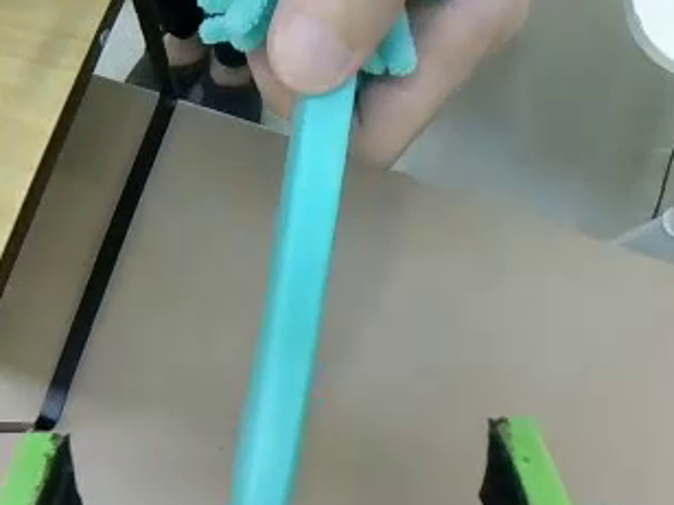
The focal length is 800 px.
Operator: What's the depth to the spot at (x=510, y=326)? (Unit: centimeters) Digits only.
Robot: 46.0
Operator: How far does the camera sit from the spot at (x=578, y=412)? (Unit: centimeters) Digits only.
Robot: 45.4
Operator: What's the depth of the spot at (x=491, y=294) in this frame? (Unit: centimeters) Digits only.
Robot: 46.1
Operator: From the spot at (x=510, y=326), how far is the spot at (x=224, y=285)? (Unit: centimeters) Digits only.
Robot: 16.9
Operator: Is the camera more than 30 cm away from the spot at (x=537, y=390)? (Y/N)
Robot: Y
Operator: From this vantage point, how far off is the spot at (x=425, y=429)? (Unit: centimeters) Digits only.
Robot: 44.9
